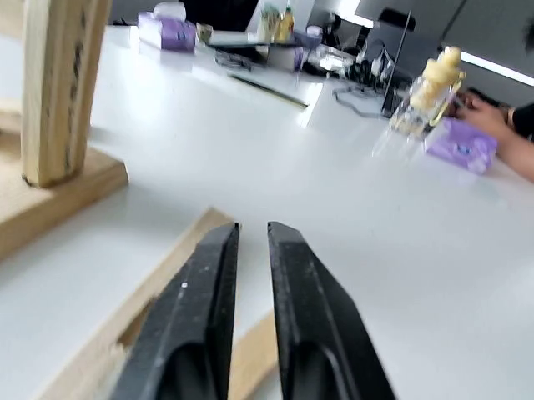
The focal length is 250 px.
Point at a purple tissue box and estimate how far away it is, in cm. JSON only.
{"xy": [456, 142], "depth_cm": 52.2}
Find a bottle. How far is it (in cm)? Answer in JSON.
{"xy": [284, 31], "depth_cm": 102.6}
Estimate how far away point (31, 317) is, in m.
0.142
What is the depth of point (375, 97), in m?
0.830
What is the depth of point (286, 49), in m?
0.789
